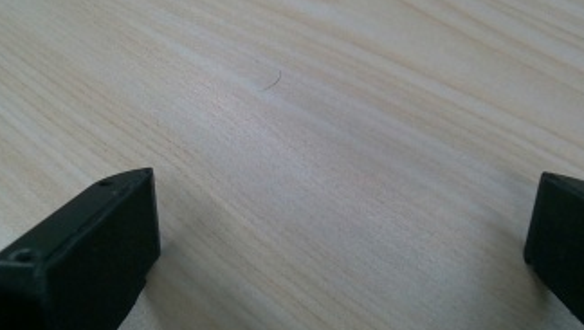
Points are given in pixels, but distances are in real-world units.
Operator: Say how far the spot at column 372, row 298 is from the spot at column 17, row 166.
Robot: ~4.0 inches
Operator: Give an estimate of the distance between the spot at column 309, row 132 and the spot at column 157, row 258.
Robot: ~2.1 inches
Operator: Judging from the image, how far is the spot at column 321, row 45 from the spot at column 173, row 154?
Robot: ~2.3 inches
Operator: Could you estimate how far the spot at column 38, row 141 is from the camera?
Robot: ~4.5 inches
